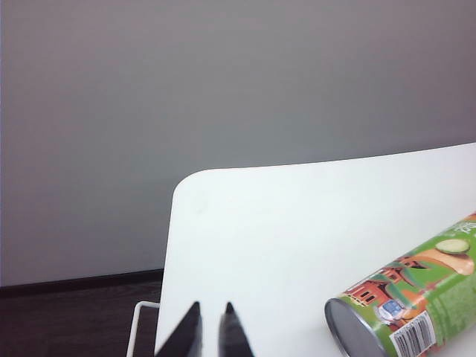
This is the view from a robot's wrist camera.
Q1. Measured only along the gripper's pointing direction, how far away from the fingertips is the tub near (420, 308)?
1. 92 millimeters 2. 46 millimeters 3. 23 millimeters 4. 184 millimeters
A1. 1

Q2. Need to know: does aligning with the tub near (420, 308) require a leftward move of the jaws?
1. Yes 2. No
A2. 2

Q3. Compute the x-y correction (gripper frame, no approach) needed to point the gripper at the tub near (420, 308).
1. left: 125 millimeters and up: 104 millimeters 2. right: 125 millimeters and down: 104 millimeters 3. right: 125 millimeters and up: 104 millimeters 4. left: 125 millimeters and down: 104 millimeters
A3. 2

